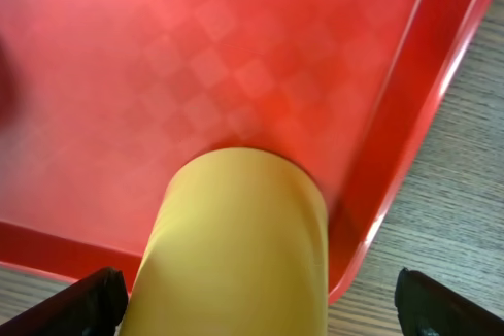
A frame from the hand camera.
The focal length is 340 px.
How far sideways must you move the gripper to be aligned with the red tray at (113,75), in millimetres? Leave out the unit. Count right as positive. -58
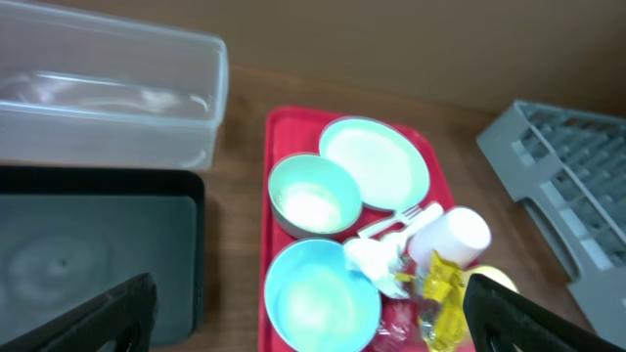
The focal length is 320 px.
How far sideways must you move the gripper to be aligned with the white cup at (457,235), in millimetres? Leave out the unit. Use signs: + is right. 168
